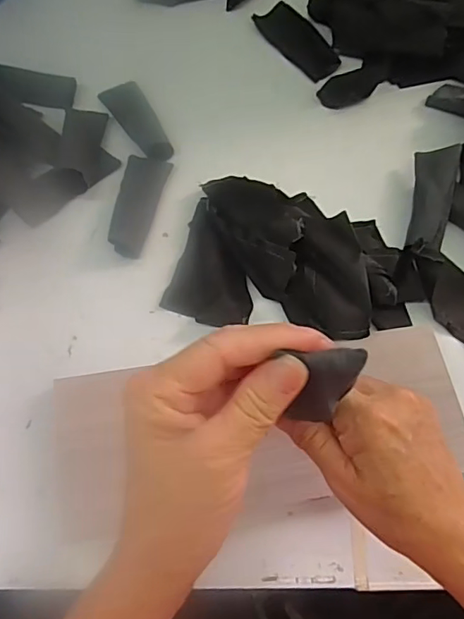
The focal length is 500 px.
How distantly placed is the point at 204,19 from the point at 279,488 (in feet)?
1.742

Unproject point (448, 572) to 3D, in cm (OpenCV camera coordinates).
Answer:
(10.6, 12.9, 25.0)

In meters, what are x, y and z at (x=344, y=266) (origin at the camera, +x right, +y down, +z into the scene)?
(0.093, -0.036, 0.419)

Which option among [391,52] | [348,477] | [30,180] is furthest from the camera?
[391,52]

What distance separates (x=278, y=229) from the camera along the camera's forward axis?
0.424 meters

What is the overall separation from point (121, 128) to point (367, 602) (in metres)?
0.538

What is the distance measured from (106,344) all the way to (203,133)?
25.1 cm

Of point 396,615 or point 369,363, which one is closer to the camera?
point 369,363

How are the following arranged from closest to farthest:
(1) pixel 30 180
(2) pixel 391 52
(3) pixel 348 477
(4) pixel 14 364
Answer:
(3) pixel 348 477
(4) pixel 14 364
(1) pixel 30 180
(2) pixel 391 52

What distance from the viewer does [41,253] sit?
1.489 ft

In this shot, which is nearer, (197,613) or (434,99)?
(197,613)

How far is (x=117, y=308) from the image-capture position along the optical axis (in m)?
0.440

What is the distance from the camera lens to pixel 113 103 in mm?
523

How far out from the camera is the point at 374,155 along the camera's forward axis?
523 millimetres

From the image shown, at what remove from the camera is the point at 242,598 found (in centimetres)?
47.4

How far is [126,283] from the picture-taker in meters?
0.449

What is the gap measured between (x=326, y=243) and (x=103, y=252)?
201 millimetres

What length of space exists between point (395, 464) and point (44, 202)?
1.239 ft

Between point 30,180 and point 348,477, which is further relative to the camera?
point 30,180

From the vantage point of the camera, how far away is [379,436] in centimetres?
25.1

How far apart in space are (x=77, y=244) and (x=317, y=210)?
8.95 inches

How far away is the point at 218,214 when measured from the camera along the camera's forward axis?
0.453 metres

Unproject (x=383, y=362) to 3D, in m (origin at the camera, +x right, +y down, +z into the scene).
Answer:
(0.126, 0.044, 0.419)
